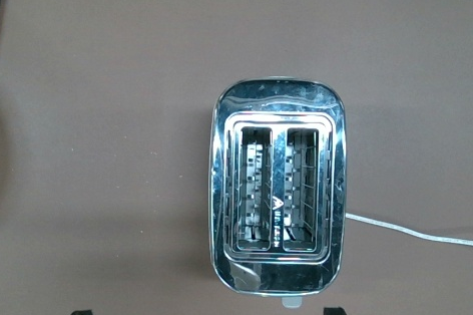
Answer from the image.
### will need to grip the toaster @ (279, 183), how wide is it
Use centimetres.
I'd put it at 15.5 cm.

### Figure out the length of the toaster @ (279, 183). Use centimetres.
That's around 24.6 cm.

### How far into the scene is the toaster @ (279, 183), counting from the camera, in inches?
About 17.3 in.

